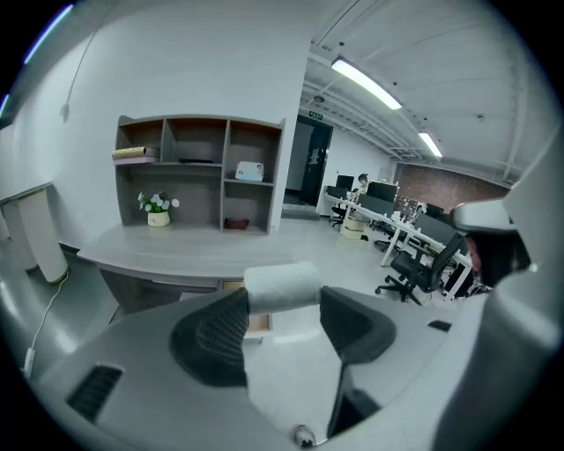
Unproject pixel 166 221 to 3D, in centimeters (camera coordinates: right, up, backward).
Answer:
(-65.2, 2.4, -60.7)

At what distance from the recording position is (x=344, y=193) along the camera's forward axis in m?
2.86

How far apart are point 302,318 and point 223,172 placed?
1.16 metres

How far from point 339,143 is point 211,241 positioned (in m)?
4.12

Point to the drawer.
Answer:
[257, 323]

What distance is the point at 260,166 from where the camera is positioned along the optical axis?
2.051 feet

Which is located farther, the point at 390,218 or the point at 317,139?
the point at 317,139

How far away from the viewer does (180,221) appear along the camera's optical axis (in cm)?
68.2

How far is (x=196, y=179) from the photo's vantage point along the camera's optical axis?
0.63 metres

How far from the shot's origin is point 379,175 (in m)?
3.91

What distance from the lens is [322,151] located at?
133.45 inches

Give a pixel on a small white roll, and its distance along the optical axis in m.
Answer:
(282, 286), 0.086 m

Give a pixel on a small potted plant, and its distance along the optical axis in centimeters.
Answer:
(159,210), 55.1 centimeters

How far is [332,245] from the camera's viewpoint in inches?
91.94

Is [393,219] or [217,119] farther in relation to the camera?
[393,219]

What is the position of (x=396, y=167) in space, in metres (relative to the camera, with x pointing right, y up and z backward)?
(4.286, 2.196, -3.891)

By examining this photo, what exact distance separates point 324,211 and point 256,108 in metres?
3.61

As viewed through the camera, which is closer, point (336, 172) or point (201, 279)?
point (201, 279)

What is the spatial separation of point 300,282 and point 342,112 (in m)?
3.90

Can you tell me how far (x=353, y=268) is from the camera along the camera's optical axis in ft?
5.71
